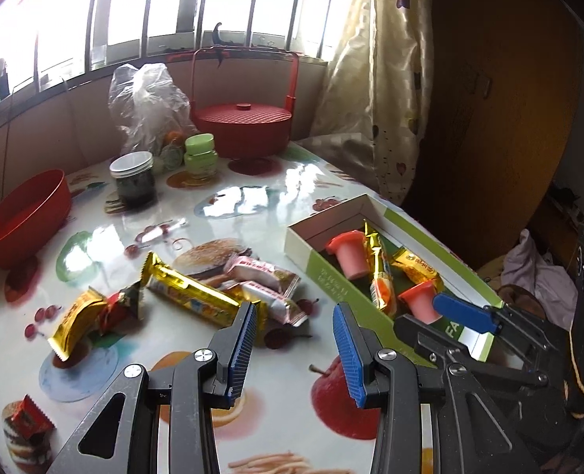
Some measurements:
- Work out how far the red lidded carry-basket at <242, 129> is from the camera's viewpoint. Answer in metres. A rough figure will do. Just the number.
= 0.41
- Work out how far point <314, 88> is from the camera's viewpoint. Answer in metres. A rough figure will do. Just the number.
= 0.71
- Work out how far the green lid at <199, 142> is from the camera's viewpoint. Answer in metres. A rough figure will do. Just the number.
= 0.35
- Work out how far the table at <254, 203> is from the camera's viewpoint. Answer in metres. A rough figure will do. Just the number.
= 0.34
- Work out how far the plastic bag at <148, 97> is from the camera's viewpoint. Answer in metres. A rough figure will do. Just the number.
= 0.32
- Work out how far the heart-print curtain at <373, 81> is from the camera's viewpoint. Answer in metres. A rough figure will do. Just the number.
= 0.58
